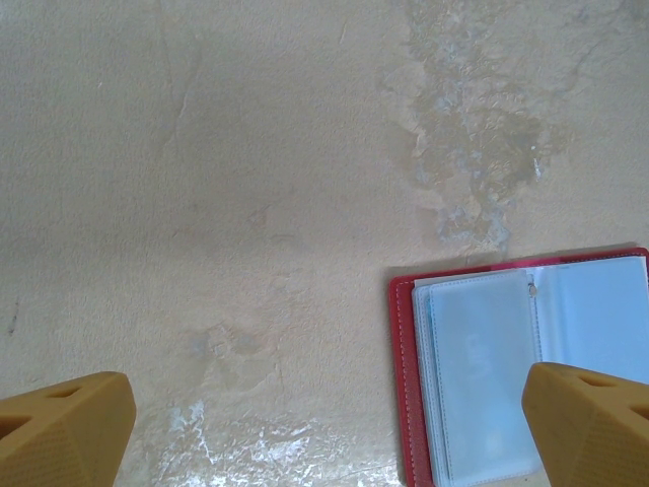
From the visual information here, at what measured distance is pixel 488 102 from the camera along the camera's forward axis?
21.1cm

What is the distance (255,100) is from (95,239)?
0.093 m

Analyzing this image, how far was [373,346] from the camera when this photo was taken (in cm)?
19.0

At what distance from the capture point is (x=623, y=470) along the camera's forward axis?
6.4 centimetres

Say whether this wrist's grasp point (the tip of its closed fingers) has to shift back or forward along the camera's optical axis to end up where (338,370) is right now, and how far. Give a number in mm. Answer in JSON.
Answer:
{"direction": "forward", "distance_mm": 92}

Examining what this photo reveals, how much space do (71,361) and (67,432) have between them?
0.106m

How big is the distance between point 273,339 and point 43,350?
94 mm

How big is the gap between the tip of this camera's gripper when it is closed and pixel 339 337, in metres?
0.094

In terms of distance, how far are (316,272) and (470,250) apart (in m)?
0.082

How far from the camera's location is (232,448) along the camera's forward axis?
0.569ft

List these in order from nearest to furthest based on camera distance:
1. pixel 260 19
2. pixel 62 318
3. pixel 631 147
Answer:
1. pixel 62 318
2. pixel 260 19
3. pixel 631 147

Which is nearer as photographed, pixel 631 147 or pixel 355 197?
pixel 355 197

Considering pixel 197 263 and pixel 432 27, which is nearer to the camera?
pixel 197 263

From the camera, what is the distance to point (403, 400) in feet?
0.624

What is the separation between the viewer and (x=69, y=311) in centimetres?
16.3

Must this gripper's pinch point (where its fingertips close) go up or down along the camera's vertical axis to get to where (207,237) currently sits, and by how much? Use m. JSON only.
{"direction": "up", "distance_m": 0.036}

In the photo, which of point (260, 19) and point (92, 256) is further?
point (260, 19)

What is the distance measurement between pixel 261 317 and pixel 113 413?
0.094 m

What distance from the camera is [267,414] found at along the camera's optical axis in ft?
0.582

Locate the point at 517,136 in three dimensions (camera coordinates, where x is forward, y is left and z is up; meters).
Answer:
(0.214, -0.107, 0.057)

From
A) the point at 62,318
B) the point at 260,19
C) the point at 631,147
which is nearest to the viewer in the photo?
the point at 62,318

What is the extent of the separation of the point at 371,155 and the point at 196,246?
0.094 m

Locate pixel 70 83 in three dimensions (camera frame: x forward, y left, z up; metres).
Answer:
(0.168, 0.107, 0.067)

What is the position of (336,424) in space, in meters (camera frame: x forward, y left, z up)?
(0.184, -0.007, -0.086)

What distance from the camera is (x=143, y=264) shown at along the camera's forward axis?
0.558 feet

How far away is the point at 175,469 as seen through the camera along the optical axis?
6.62 inches

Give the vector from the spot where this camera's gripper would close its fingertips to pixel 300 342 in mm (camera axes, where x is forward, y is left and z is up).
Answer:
(89, 10, -13)
